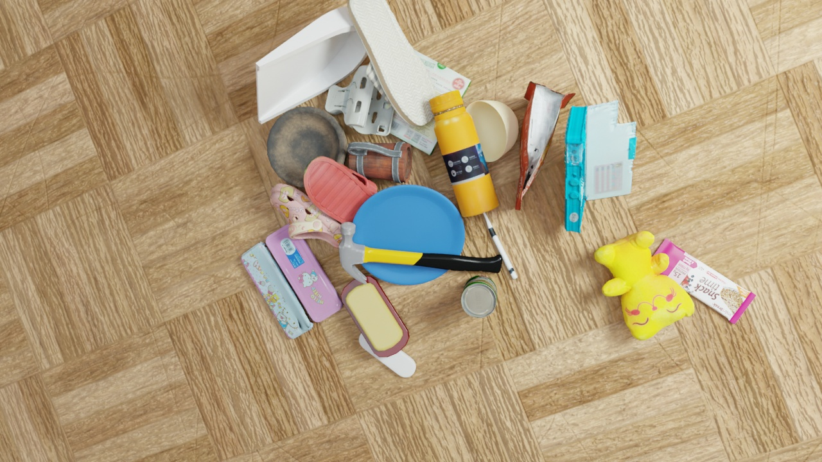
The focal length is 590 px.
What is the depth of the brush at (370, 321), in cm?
120.0
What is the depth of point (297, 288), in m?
1.218
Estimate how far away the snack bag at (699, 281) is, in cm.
112.4
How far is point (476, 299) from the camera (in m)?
1.102
